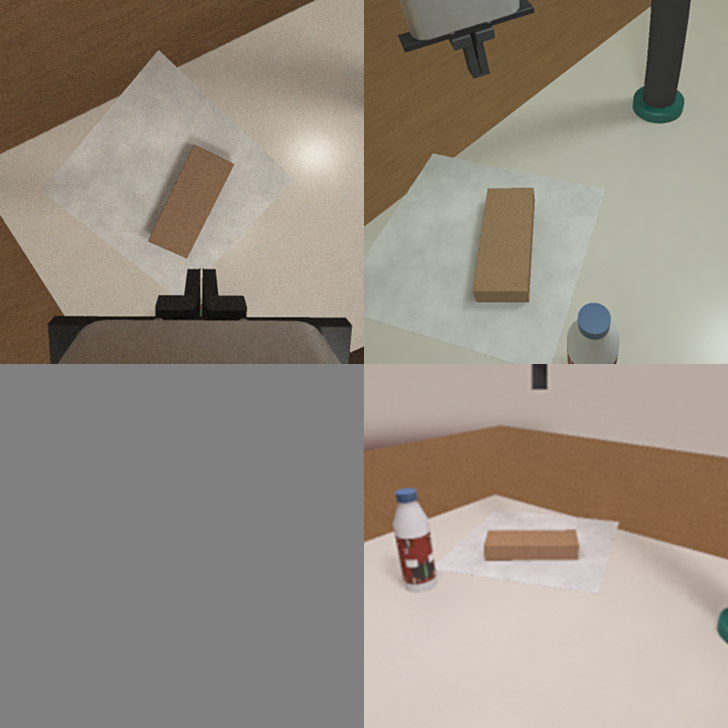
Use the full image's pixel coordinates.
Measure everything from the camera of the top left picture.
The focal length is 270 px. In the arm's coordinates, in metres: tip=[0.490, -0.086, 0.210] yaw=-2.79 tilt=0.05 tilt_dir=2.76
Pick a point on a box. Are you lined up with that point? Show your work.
Box: pixel (190, 202)
Going straight down, the gripper lands at: (196, 194)
Offset right in the picture: about -0.009 m
Offset up in the picture: about -0.012 m
Picture right, in the arm's axes = (cos(yaw), sin(yaw)) = (cos(-2.79), sin(-2.79)) = (-0.939, -0.344)
Picture up, in the arm's axes = (-sin(yaw), cos(yaw)) = (0.344, -0.939)
Move = offset right * picture right + offset up * picture up = -0.009 * (-0.939, -0.344) + (-0.012) * (0.344, -0.939) = (0.004, 0.014) m
Target = tip + move = (0.490, -0.086) + (0.004, 0.014) = (0.494, -0.072) m
Length of the move = sqrt(0.004^2 + 0.014^2) = 0.015 m
Lined up (within 0.02 m)? 0.015 < 0.02, so yes
